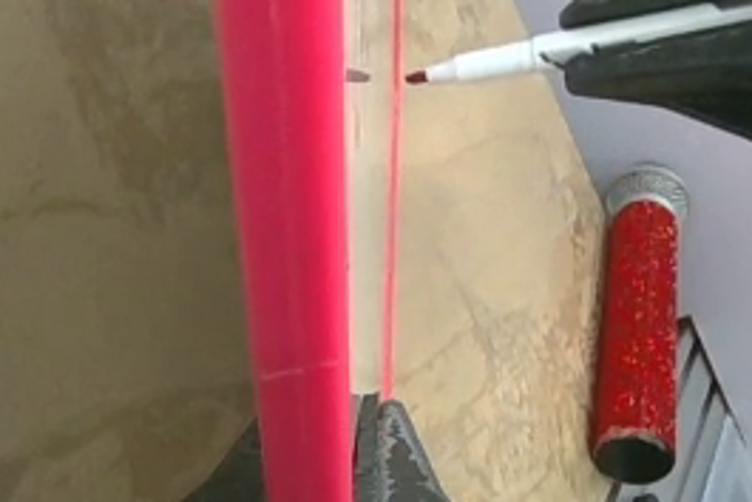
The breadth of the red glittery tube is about 4.0 centimetres.
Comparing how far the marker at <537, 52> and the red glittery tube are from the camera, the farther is the red glittery tube.
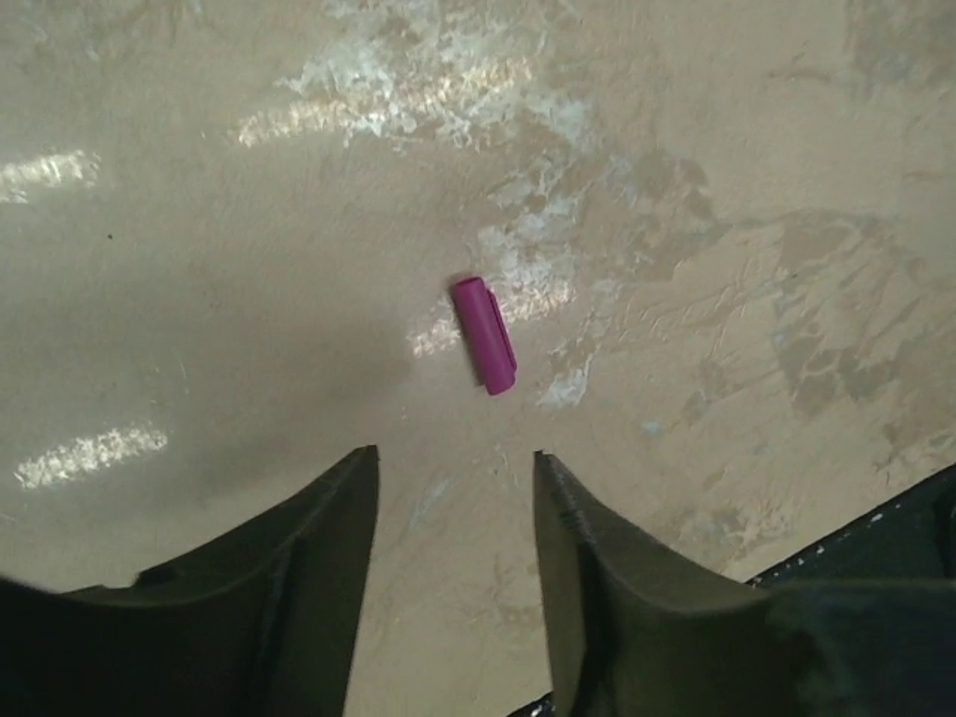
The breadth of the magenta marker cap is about 1.4 centimetres.
